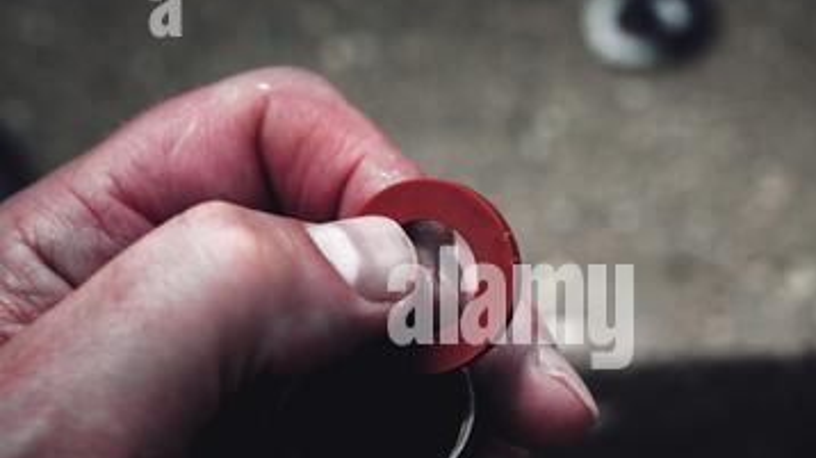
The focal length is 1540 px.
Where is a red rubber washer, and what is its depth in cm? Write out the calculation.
Position in the image: (470, 231)
Opposite edges: (431, 178), (484, 352)
Span in pixels = sqrt((484 - 431)**2 + (352 - 178)**2) = 182 px
Real span ~ 2.4 cm
Depth = focal length * real span / span in pixels = 1540 * 2.4 / 182 = 20.3 cm
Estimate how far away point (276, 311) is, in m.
0.20
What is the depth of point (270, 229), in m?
0.19
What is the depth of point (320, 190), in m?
0.24
